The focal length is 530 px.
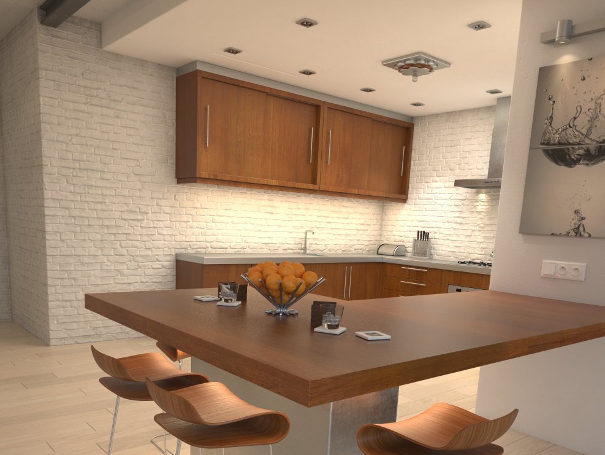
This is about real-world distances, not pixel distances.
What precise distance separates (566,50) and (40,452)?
12.5ft

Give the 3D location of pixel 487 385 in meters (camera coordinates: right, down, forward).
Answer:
(1.30, 1.10, 3.62)

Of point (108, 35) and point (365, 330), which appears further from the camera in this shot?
point (108, 35)

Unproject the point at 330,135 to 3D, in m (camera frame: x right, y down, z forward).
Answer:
(0.34, -1.08, 6.73)

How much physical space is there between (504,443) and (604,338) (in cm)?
87

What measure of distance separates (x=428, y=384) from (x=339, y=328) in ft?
9.20

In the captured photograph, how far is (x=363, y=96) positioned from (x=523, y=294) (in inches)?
151

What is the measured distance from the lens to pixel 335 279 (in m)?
6.70

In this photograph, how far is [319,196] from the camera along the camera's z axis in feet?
23.8

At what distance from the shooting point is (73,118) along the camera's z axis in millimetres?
5267

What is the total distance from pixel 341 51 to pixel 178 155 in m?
2.00

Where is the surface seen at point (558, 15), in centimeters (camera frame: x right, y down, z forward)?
(153, -124, 347)

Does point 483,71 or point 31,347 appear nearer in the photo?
point 31,347

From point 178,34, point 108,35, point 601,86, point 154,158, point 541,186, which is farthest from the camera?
point 154,158

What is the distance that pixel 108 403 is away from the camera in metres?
3.60

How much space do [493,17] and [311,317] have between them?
10.1 ft

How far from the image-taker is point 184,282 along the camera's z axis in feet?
19.0

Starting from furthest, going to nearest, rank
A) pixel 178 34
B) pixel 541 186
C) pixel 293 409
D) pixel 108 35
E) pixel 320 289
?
1. pixel 320 289
2. pixel 108 35
3. pixel 178 34
4. pixel 541 186
5. pixel 293 409

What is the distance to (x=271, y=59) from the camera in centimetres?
546

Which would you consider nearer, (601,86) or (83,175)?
(601,86)

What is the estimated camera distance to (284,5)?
13.6 feet

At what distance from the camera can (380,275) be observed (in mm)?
7242

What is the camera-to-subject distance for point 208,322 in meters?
2.02
